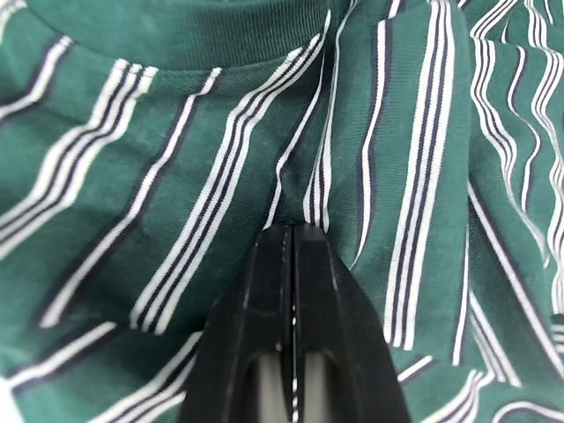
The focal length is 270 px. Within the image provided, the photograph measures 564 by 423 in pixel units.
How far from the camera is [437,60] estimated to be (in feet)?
0.302

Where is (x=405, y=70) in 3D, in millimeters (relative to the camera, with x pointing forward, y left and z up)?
(90, -41, 52)

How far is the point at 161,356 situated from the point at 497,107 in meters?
0.196

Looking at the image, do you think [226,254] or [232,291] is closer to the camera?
[232,291]

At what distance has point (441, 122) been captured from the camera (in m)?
0.092

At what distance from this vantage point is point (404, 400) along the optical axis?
52mm

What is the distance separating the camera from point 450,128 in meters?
0.094

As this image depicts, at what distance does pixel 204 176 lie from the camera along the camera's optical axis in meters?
0.094

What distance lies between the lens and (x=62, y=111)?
0.087m

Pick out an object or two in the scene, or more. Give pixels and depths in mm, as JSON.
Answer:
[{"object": "striped fabric", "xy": [370, 159], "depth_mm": 91}]

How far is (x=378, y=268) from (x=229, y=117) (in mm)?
76

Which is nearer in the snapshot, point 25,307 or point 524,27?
point 25,307

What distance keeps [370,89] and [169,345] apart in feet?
0.334

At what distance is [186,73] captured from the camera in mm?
94

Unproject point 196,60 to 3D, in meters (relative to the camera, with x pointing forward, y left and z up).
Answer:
(0.095, 0.031, 0.058)

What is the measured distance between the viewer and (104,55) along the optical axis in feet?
0.290

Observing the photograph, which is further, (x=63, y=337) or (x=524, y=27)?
(x=524, y=27)

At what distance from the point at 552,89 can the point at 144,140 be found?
0.206 m
